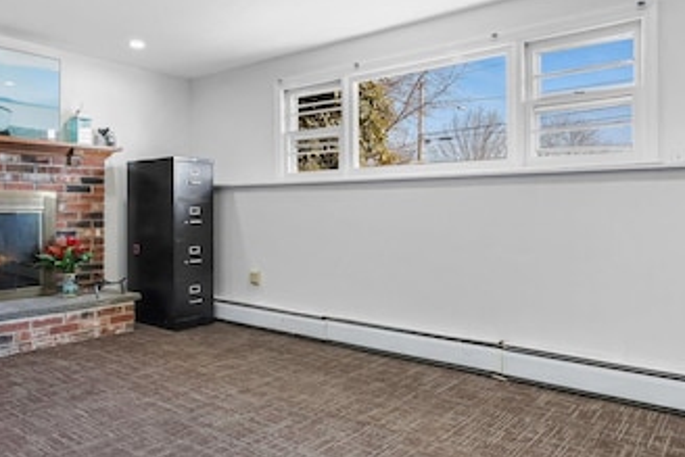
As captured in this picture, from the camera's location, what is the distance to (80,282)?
4.60 metres

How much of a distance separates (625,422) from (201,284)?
3.43 meters

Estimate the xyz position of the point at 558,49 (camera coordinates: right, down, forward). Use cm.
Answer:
(132, -112, 338)

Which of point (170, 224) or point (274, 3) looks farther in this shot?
point (170, 224)

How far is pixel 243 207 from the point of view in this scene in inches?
195

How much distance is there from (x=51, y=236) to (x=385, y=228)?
282cm

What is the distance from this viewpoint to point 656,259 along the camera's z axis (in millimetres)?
3024

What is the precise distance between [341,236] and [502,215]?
51.8 inches

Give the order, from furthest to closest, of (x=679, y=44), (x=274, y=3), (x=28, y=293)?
(x=28, y=293)
(x=274, y=3)
(x=679, y=44)

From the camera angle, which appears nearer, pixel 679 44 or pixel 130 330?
pixel 679 44

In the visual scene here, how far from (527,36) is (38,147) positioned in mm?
3813

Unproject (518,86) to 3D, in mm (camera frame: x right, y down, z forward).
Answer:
(1113, -918, 3474)

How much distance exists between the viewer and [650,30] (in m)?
3.01

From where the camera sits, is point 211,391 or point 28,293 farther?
point 28,293

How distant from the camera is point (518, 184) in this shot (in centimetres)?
346

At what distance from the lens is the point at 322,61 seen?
4428 millimetres

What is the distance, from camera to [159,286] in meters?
4.66

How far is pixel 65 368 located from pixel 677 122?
3.95 meters

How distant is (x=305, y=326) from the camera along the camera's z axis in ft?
14.4

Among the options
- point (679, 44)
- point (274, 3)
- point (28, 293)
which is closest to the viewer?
point (679, 44)

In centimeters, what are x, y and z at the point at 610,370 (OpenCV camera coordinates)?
(147, 78, 309)

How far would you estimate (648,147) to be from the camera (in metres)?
3.04

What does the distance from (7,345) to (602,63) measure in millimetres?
4386
